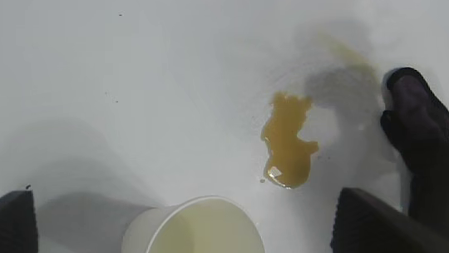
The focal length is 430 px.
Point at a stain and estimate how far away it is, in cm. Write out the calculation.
Position in the image: (287, 169)
Endpoints: (290, 95), (290, 187)
Size in the image = 187 − 95 = 92 px
Physical size ≈ 7.8 cm
Depth = focal length × physical size ÷ size in the image = 430 × 7.8 ÷ 92 = 36.5 cm
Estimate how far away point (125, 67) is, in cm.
31.3
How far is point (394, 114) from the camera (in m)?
0.39
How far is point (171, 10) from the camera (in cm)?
33.4
